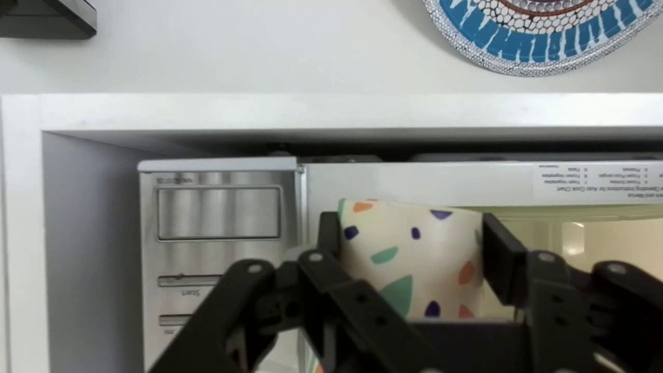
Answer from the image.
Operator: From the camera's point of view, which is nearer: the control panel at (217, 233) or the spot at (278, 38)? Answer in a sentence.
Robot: When the control panel at (217, 233) and the spot at (278, 38) are compared by distance to the camera, the closer is the control panel at (217, 233).
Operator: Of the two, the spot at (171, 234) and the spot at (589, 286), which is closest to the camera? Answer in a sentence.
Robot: In the depth comparison of the spot at (171, 234) and the spot at (589, 286), the closer one is the spot at (589, 286).
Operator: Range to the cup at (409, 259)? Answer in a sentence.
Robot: The photo places the cup at (409, 259) at a depth of 13cm.
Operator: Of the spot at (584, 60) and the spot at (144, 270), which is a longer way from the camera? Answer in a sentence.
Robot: In terms of distance to the camera, between the spot at (584, 60) and the spot at (144, 270) the larger belongs to the spot at (584, 60).
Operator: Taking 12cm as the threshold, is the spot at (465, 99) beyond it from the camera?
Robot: yep
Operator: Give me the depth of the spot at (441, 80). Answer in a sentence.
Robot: Relative to the camera, the spot at (441, 80) sits at a depth of 61cm.
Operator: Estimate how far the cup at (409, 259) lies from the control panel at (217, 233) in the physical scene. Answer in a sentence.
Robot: distance from the control panel at (217, 233) to the cup at (409, 259) is roughly 12cm
